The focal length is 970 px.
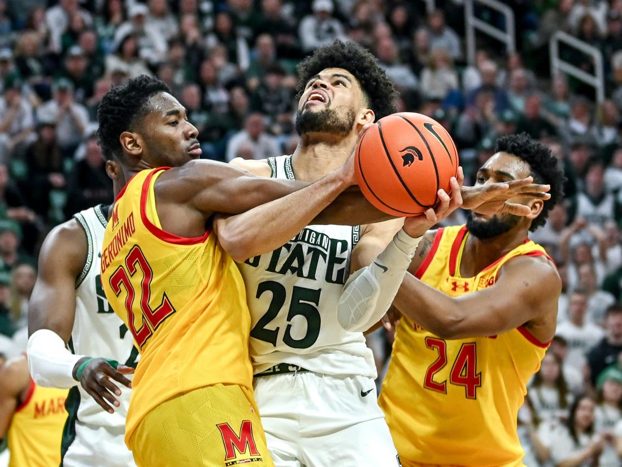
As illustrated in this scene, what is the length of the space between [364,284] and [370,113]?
3.29 feet

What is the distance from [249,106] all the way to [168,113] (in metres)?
8.19

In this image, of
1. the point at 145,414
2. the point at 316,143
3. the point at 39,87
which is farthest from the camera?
the point at 39,87

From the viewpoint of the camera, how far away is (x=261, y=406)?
4.05 metres

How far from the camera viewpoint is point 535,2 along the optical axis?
16003 millimetres

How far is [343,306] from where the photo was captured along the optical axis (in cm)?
397

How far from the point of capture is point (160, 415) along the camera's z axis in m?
3.63

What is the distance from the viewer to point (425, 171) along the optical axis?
3.54 meters

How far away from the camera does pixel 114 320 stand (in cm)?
496

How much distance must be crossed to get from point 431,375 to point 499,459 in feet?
1.76

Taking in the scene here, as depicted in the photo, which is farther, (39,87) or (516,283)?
(39,87)

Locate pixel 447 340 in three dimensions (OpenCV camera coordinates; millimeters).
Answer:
(653, 511, 4676)

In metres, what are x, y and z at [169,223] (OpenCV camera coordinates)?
(-0.55, -0.04, 3.76)

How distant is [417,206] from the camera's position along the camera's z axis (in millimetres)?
3575

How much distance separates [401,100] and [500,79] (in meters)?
2.51

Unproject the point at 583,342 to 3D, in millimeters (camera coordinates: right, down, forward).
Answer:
(2750, 1096, 9823)

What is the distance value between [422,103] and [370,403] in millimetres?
9657

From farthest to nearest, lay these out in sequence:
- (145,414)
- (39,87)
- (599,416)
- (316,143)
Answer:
(39,87) > (599,416) > (316,143) > (145,414)

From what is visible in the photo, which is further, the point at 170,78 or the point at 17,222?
the point at 170,78

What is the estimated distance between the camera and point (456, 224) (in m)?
10.7

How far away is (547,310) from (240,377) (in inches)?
71.7

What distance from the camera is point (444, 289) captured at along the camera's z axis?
4942 mm

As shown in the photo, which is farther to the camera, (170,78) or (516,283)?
(170,78)
